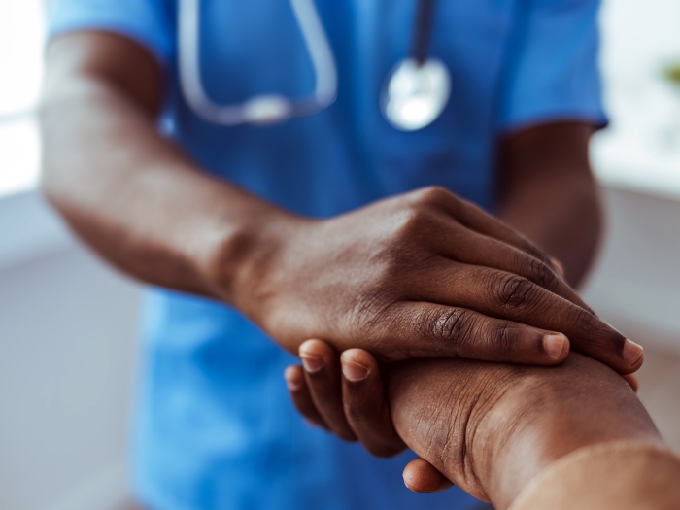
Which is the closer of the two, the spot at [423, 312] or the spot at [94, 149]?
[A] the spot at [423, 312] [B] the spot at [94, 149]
A
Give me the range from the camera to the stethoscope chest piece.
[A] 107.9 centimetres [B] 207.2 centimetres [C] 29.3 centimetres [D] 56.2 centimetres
D
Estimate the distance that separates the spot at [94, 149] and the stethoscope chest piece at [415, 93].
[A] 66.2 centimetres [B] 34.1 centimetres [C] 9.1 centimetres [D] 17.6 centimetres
D
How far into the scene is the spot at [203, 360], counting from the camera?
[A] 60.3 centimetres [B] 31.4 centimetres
A
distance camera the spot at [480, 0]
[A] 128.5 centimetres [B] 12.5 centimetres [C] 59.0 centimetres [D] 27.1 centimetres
C
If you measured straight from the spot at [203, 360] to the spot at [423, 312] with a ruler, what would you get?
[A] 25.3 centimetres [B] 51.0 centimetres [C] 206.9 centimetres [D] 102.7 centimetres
A
